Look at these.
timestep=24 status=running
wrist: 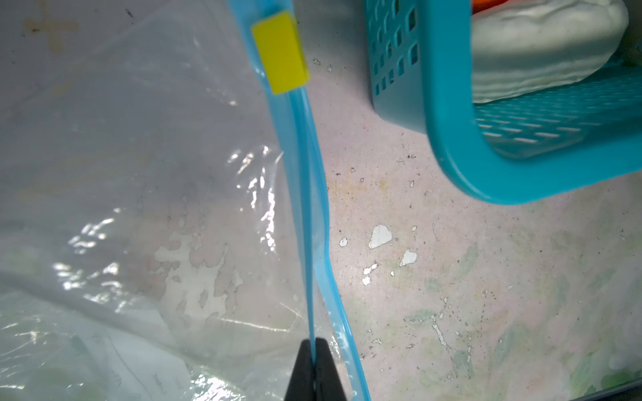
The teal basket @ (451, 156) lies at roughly 7.3 cm from the camera.
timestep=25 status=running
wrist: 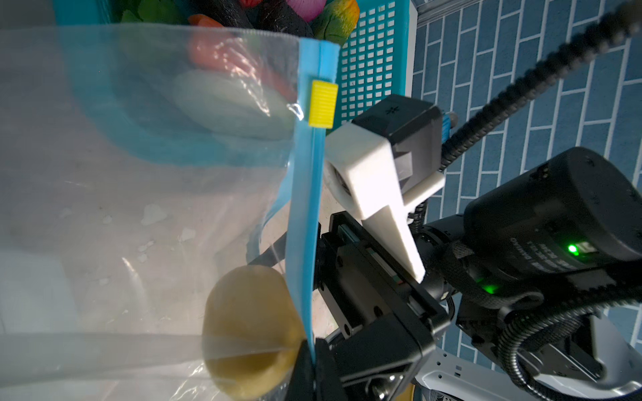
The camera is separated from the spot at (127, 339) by 20.7 cm.
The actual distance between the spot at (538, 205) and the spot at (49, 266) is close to 30.8 cm.
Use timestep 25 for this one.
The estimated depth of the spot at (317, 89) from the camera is 7.3 cm.
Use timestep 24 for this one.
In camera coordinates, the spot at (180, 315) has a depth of 16.7 cm.
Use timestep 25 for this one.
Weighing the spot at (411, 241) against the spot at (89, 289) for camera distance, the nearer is the spot at (411, 241).
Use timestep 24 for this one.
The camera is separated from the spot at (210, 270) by 16.4 cm.
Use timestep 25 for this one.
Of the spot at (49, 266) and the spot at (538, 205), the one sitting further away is the spot at (49, 266).
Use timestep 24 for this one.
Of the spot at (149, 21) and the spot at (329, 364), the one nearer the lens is the spot at (329, 364).
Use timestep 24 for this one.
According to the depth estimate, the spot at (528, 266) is 23.1 cm from the camera.
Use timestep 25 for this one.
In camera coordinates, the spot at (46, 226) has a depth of 16.2 cm.
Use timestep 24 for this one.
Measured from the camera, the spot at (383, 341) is 21.4 cm away.
